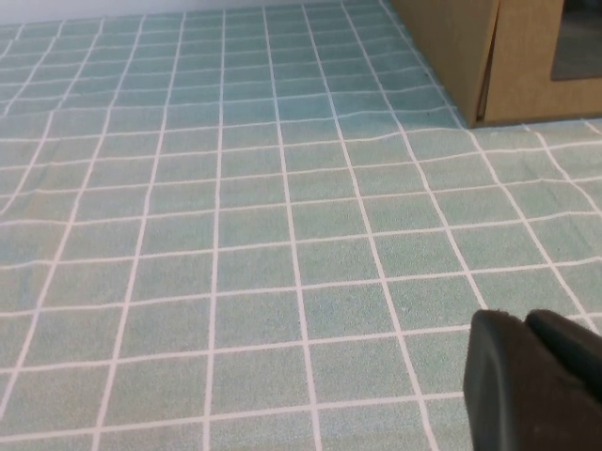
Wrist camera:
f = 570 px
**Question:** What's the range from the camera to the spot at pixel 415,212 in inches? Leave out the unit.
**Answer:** 14.0

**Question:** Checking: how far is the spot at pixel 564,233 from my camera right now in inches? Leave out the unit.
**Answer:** 13.1

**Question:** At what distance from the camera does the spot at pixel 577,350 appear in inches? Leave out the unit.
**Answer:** 3.8

